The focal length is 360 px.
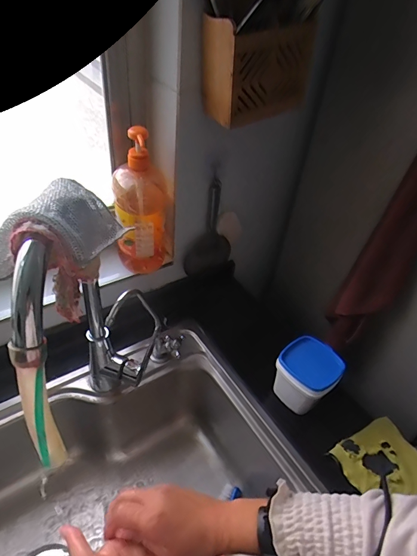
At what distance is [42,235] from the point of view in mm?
290

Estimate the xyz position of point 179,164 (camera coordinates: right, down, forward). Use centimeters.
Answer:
(-5.0, -19.7, 62.1)

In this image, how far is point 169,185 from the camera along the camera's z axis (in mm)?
645

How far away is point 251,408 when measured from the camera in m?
0.646

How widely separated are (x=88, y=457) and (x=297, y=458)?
0.437 metres

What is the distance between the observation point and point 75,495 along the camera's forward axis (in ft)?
2.294

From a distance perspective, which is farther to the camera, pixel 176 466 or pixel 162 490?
pixel 176 466

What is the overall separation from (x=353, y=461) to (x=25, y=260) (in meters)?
0.566

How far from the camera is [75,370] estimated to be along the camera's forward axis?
671mm

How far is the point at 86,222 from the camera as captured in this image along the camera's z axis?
34.2 cm

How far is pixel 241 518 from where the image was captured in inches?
14.34

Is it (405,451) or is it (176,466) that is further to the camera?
(176,466)

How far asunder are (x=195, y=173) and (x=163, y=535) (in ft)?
1.737

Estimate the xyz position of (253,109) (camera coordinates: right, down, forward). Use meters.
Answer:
(0.066, -0.249, 0.530)

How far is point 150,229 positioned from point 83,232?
310 millimetres

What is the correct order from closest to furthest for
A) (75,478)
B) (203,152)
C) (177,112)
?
(177,112) → (203,152) → (75,478)

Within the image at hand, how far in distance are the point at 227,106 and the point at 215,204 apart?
21.3cm

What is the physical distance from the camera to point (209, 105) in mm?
542

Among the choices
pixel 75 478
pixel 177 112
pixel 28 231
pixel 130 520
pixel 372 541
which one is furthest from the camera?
pixel 75 478

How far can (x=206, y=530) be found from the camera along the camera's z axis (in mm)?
358

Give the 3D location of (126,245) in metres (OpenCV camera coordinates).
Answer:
(-0.154, -0.061, 0.676)

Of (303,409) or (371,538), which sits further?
(303,409)
